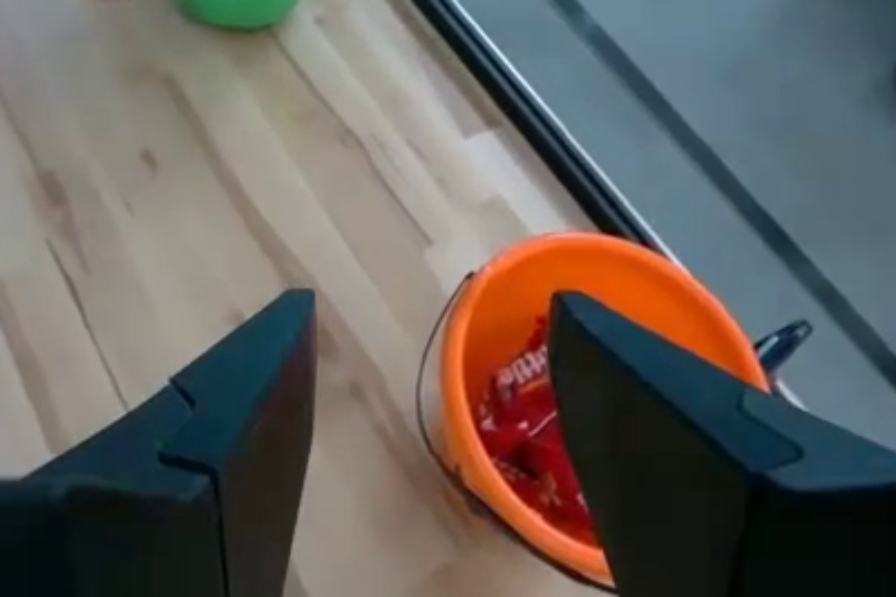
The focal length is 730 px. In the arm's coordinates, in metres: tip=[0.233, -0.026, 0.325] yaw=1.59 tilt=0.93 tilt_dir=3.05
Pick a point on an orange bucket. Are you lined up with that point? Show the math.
Orange bucket: pixel (593, 264)
Where the gripper would land if lowered vertically: (305, 571)
Error right in the picture ≈ 0.140 m
Error up in the picture ≈ 0.143 m
Picture right, in the arm's axes = (cos(yaw), sin(yaw)) = (cos(1.59), sin(1.59)) = (-0.019, 1.000)
Picture up, in the arm's axes = (-sin(yaw), cos(yaw)) = (-1.000, -0.019)
Move = error right × picture right + error up × picture up = 0.140 × (-0.019, 1.000) + 0.143 × (-1.000, -0.019) = (-0.146, 0.137) m
New position = tip + move = (0.233, -0.026) + (-0.146, 0.137) = (0.087, 0.111) m
Length of the move = √((-0.146)² + 0.137²) = 0.200 m
Lined up (within 0.02 m)? 0.200 ≥ 0.02, so no
